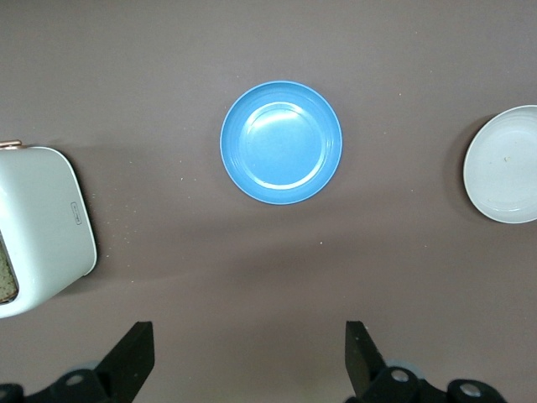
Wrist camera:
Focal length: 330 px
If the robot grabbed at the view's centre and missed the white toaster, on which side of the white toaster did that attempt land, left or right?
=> right
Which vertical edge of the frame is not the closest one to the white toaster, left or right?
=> right
